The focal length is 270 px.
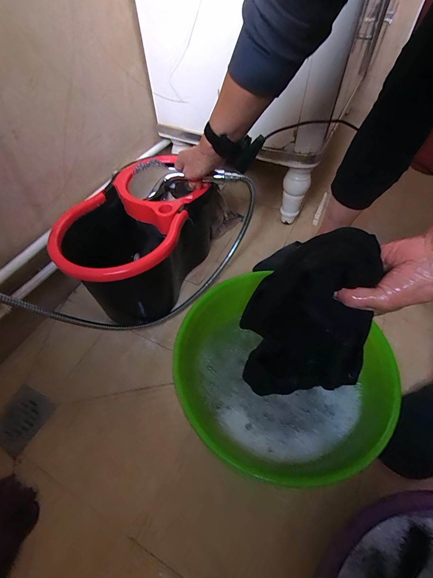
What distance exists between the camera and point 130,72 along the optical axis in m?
0.64

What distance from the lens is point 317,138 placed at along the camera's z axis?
648 millimetres

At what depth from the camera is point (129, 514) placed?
0.44 metres

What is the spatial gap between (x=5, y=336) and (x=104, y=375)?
0.24 m

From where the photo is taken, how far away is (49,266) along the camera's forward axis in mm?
604

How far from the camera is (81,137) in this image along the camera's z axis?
0.60 m

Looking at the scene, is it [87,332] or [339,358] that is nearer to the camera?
[339,358]

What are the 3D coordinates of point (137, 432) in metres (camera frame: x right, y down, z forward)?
(-0.150, 0.274, 0.522)

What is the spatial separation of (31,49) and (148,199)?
11.74 inches

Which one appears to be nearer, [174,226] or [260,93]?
[260,93]

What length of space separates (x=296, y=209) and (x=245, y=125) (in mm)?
409

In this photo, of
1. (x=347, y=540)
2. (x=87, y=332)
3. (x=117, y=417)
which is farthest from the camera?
(x=87, y=332)

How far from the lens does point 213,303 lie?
55.4cm

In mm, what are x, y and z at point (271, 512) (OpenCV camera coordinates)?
(90, 367, 448)

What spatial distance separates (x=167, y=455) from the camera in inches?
19.58

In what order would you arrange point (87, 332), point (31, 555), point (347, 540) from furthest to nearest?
point (87, 332), point (31, 555), point (347, 540)

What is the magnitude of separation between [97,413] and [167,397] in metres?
0.14

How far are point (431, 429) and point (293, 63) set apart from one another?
24.57 inches

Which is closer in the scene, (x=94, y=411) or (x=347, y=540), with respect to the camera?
(x=347, y=540)

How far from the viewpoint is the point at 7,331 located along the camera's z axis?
1.993ft

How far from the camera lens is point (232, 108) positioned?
1.402ft

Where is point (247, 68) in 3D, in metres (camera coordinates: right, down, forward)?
(0.044, -0.311, 0.385)

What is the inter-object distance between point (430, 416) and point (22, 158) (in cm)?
88.4
